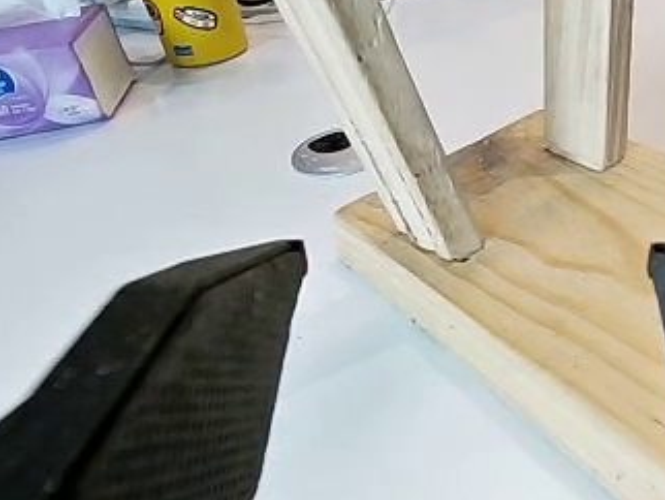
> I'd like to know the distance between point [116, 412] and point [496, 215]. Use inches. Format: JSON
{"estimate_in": 8.2}
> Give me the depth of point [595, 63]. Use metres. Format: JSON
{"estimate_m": 0.242}
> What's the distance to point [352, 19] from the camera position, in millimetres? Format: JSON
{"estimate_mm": 181}
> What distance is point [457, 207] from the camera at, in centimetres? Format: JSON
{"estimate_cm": 22.0}
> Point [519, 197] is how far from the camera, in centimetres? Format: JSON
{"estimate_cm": 25.6}
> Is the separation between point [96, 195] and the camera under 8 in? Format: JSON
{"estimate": false}
